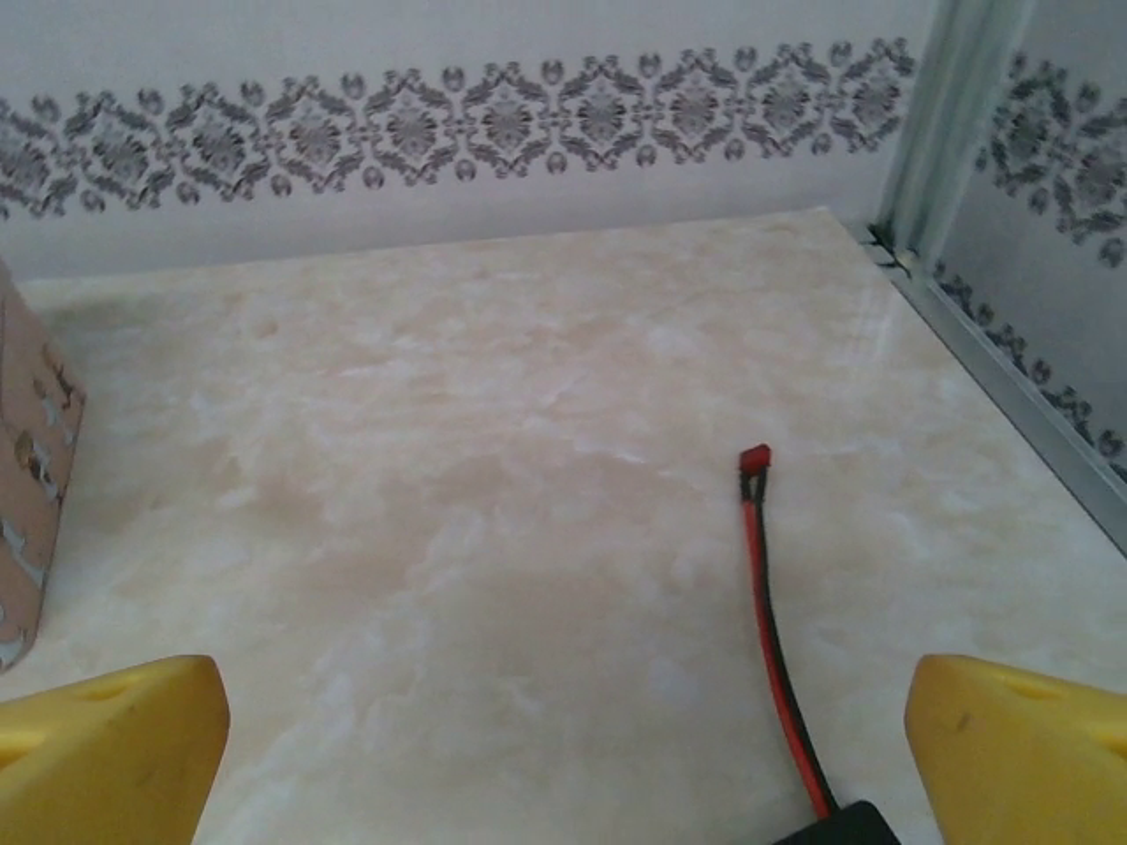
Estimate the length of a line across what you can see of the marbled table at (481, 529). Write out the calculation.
True size ≈ 43.4 cm
Edge pixels: (62, 529), (1096, 529)
Size in the image = 1096 - 62 = 1034 px
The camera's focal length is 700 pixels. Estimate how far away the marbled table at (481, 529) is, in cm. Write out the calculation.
Distance = focal length · true size / size in the image = 700 · 43.4 / 1034 = 29.4 cm
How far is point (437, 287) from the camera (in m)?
0.426
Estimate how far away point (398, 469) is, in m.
0.316
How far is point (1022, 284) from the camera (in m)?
0.413
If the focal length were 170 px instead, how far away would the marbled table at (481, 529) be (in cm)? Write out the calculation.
Distance = focal length · true size / size in the image = 170 · 43.4 / 1034 = 7.1 cm
